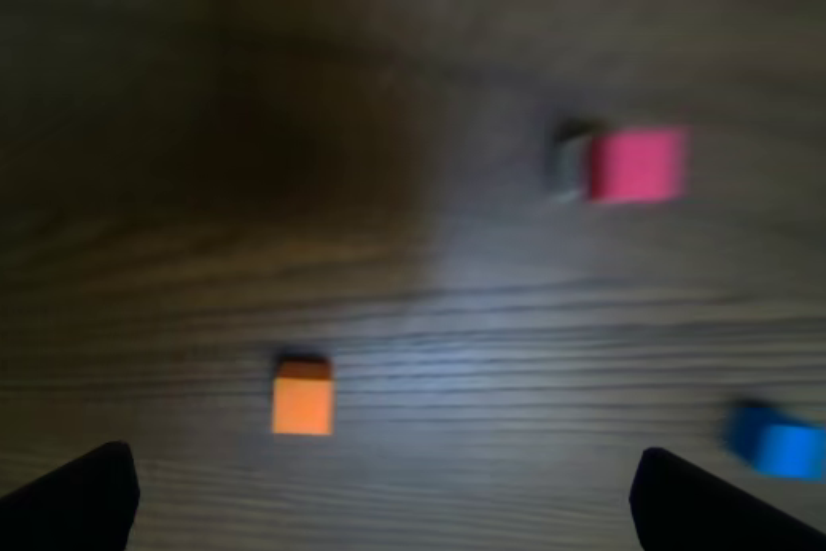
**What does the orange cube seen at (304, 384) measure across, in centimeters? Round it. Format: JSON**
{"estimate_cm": 3}

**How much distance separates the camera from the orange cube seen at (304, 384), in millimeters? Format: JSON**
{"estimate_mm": 233}

